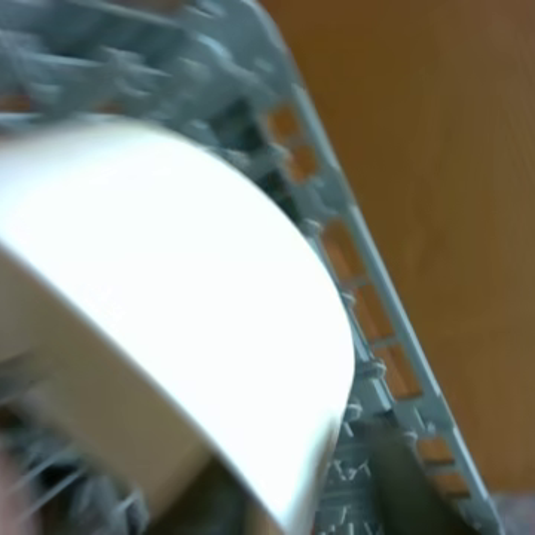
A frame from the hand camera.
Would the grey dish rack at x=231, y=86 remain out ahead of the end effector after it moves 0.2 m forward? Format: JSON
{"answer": true}
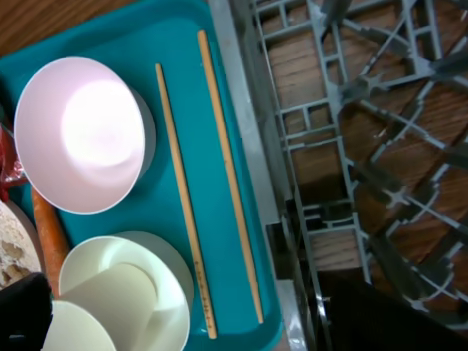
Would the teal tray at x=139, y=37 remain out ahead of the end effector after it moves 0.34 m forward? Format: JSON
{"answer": false}
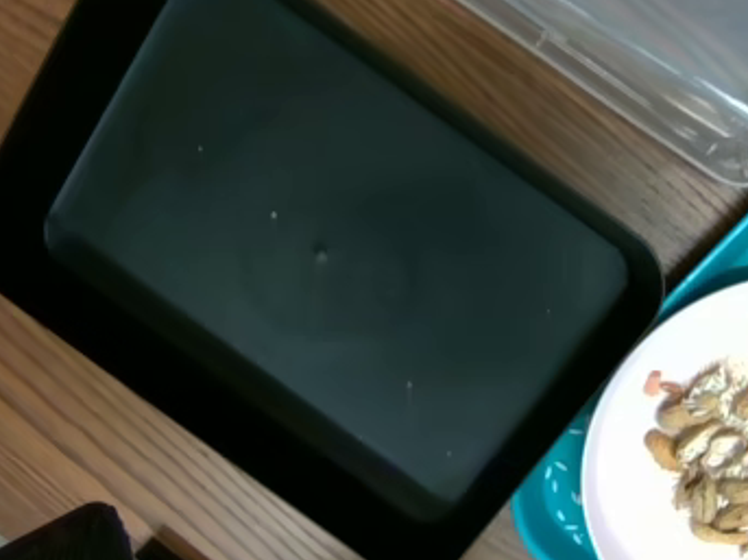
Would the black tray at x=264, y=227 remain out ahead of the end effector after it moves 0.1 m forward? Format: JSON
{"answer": true}
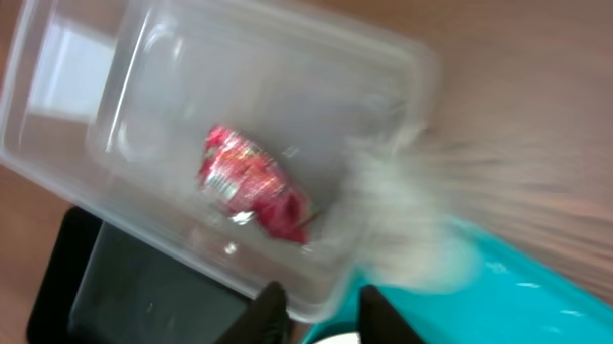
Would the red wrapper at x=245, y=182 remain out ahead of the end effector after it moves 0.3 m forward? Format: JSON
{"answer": false}
